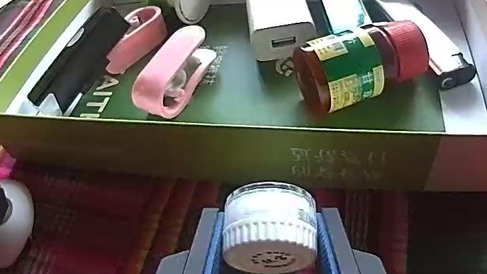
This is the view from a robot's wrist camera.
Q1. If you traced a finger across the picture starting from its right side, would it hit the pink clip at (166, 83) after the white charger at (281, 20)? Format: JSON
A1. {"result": "yes"}

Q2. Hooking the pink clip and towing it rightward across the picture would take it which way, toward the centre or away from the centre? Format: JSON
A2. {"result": "toward the centre"}

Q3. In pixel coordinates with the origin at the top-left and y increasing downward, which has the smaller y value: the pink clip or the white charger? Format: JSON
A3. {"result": "the white charger"}

